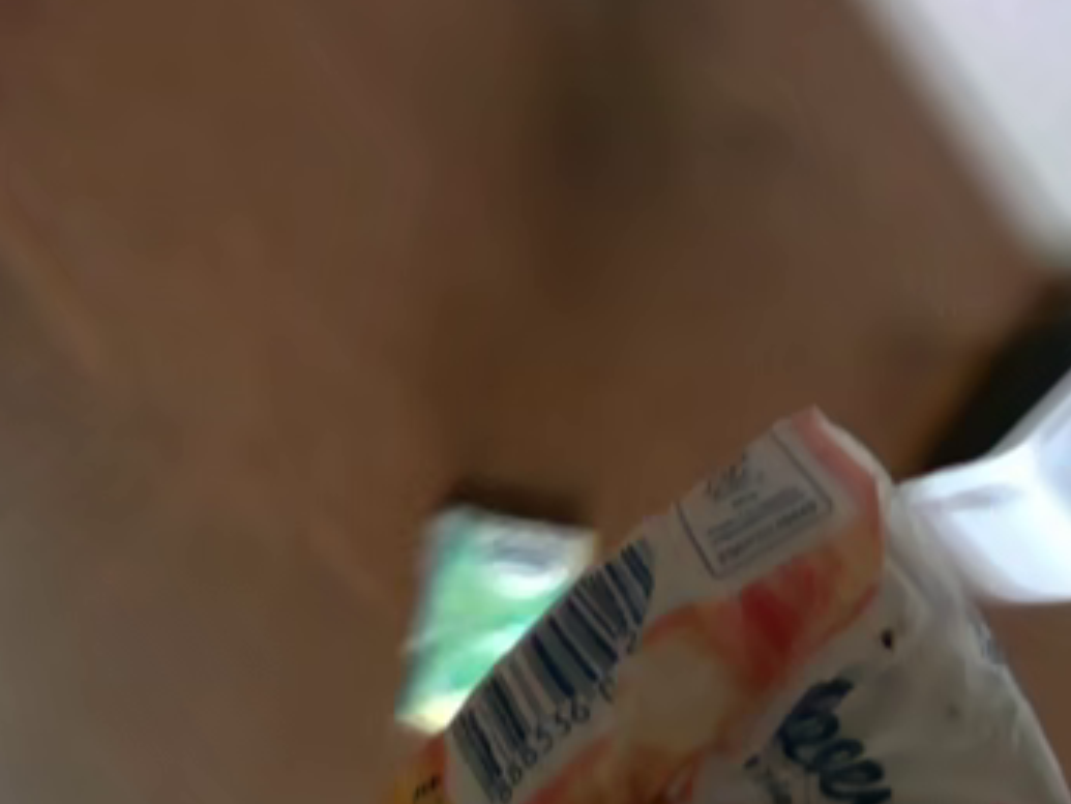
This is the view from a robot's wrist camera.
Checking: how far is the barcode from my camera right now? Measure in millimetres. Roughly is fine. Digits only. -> 87
